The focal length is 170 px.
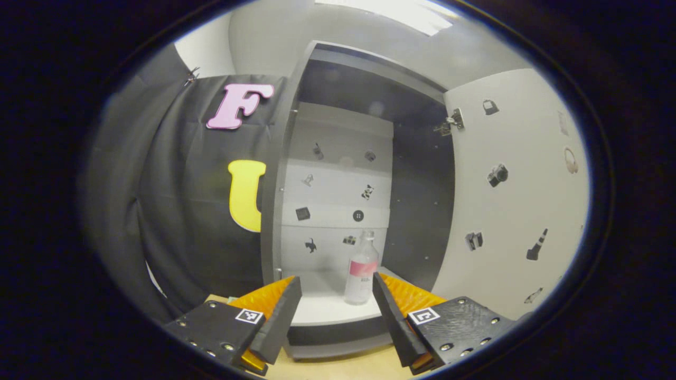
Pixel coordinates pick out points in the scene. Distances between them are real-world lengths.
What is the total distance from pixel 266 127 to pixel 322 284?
0.765 metres

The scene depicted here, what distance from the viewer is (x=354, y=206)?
558mm

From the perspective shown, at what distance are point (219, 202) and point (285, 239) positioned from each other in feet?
1.187

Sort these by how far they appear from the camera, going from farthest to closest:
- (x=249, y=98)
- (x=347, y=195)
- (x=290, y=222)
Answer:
(x=249, y=98)
(x=347, y=195)
(x=290, y=222)

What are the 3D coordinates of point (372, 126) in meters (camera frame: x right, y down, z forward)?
(0.137, -0.285, 0.589)

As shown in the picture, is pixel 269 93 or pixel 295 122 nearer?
pixel 295 122

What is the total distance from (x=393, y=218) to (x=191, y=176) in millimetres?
860

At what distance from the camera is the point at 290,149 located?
0.504 meters

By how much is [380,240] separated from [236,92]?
3.529 feet

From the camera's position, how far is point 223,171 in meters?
0.602

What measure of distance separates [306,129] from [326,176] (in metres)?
0.195

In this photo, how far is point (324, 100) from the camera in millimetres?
479

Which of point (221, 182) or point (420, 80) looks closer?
point (420, 80)

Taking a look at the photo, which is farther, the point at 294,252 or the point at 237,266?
the point at 237,266

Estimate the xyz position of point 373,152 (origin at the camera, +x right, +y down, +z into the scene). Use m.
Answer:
(0.135, -0.167, 0.589)

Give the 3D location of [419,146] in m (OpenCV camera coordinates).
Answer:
(0.260, -0.162, 0.466)

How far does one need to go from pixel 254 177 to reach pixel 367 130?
1.640 feet

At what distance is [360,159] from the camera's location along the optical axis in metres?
0.574

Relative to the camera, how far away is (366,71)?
265 millimetres

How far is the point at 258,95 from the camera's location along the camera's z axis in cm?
68.4

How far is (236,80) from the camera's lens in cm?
62.6

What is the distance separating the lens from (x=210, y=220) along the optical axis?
559 mm

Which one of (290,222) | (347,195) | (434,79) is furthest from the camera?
(347,195)
